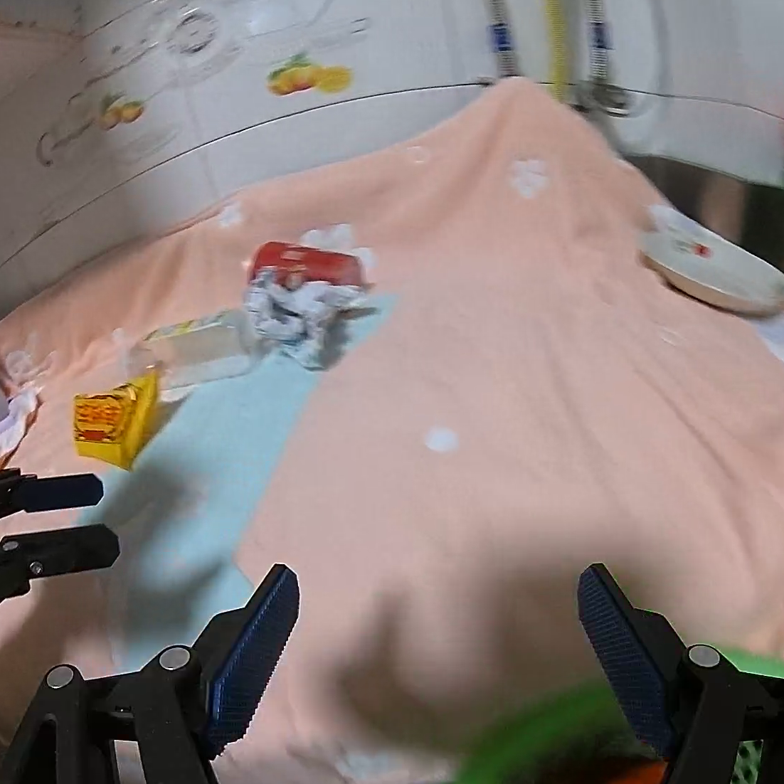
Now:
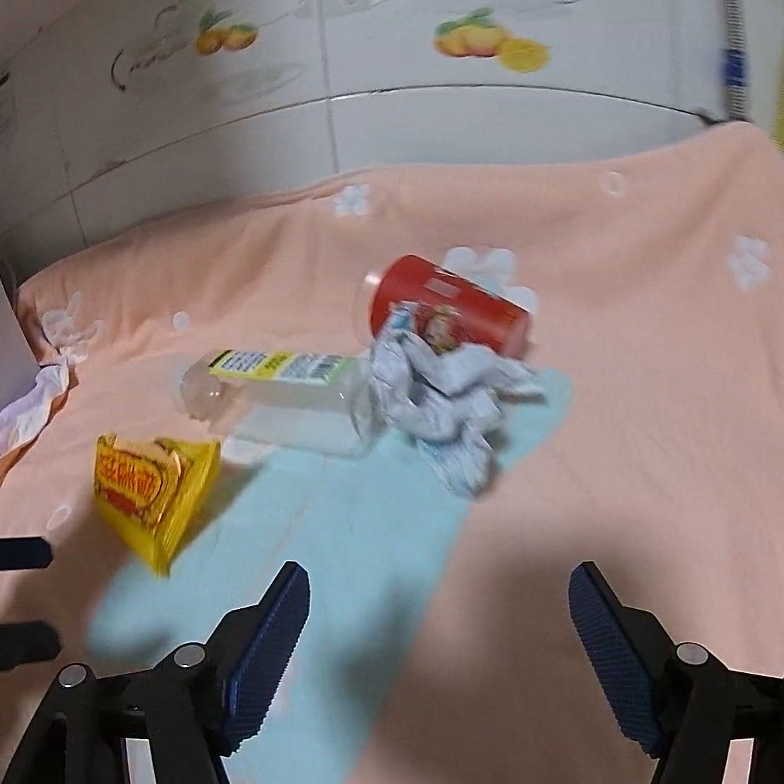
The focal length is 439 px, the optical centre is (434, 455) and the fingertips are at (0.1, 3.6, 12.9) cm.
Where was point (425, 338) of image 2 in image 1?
[282, 286]
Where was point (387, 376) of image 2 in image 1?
[255, 307]
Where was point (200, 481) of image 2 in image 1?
[147, 401]
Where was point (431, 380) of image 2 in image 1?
[287, 307]
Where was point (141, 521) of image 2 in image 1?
[110, 439]
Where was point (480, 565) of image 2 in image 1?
[330, 403]
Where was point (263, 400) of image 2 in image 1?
[188, 364]
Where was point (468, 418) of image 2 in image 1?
[309, 318]
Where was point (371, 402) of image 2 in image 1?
[253, 333]
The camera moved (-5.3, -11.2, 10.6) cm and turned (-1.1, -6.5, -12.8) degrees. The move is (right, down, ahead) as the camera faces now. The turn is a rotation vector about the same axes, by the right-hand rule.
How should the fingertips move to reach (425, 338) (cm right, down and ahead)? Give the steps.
In image 1: (282, 286)
Lens distortion: too large to triangulate
Depth ≈ 30.4 cm
Right of the camera ≈ -0.6 cm
Down from the camera ≈ -8.3 cm
From the fingertips = (right, down, depth) - fingertips = (-0.6, -8.3, 30.4) - (0.1, 3.6, 12.9) = (-0.7, -11.9, 17.5) cm
Would the fingertips close on that exact spot? no
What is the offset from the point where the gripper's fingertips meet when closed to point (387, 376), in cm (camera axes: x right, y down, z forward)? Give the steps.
In image 1: (255, 307)
Lens distortion: too large to triangulate
Depth ≈ 23.4 cm
Right of the camera = (x - centre x) * depth / focal length = (387 - 434) * 23.4 / 439 = -2.5 cm
Down from the camera = (y - centre y) * depth / focal length = (376 - 455) * 23.4 / 439 = -4.2 cm
From the fingertips = (right, down, depth) - fingertips = (-2.5, -4.2, 23.4) - (0.1, 3.6, 12.9) = (-2.6, -7.8, 10.5) cm
Would the fingertips close on that exact spot? no
